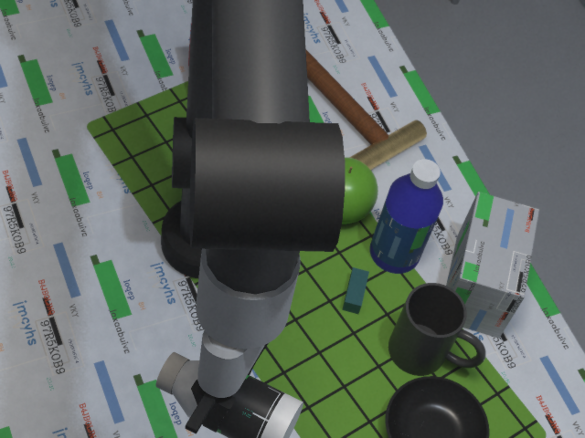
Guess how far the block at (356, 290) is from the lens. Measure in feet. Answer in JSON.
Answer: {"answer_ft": 4.0}
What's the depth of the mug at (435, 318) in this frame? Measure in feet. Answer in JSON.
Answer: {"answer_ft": 4.0}
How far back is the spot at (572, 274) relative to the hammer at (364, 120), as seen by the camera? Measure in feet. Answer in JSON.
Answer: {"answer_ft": 2.8}
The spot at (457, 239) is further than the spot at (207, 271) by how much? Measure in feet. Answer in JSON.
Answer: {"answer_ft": 2.1}
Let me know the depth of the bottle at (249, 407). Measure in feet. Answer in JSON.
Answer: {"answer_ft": 2.6}
